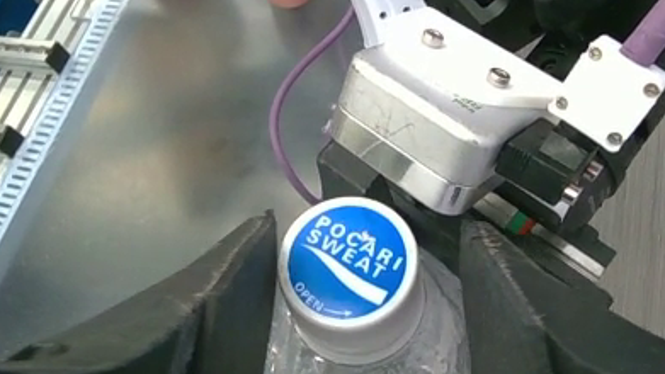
whats the distance gripper tips -> the blue-faced cap at 346,260
I estimate 0.019 meters.
